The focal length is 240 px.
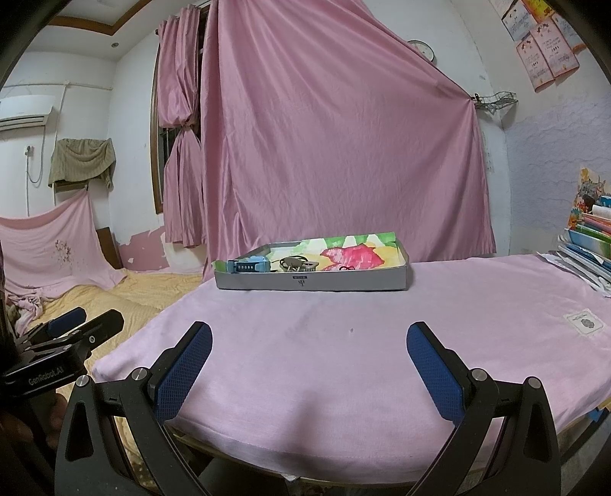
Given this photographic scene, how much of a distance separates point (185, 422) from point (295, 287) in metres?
0.27

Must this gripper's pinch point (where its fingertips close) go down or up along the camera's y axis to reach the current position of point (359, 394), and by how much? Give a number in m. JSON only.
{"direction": "down", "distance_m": 0.074}

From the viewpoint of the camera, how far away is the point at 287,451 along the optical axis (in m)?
0.12

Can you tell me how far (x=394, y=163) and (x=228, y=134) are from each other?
35.27 inches

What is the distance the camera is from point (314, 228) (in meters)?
1.17

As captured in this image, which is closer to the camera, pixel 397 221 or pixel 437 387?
pixel 437 387

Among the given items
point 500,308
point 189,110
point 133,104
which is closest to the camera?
point 500,308

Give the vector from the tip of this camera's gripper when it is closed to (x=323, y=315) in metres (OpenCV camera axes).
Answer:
(0.020, 0.038, 0.166)

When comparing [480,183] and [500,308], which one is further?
[480,183]

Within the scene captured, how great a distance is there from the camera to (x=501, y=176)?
0.96 m

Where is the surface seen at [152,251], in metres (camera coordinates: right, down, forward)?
(-1.413, -0.053, 1.819)

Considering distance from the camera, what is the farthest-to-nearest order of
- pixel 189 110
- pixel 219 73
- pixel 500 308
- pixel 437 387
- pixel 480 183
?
pixel 189 110 → pixel 219 73 → pixel 480 183 → pixel 500 308 → pixel 437 387

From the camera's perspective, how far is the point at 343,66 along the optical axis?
950 mm

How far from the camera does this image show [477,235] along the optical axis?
1.01m

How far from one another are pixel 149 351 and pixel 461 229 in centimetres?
129.2

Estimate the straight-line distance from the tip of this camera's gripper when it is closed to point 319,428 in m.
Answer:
0.09

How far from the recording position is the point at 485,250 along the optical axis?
39.99 inches

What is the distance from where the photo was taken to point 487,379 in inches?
2.10

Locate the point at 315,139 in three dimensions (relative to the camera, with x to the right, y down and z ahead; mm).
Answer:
(42, -601, 1102)

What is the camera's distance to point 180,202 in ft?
4.91

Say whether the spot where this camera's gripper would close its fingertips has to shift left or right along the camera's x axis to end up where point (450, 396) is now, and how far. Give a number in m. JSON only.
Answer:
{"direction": "right", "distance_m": 0.047}

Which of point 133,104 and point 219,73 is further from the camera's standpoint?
point 133,104

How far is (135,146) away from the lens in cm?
158.6

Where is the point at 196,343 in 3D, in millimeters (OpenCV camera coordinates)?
(-48, 37, 88)

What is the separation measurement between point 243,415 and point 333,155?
1.16 m

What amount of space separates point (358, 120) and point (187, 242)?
1353 mm

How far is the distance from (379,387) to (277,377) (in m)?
0.09
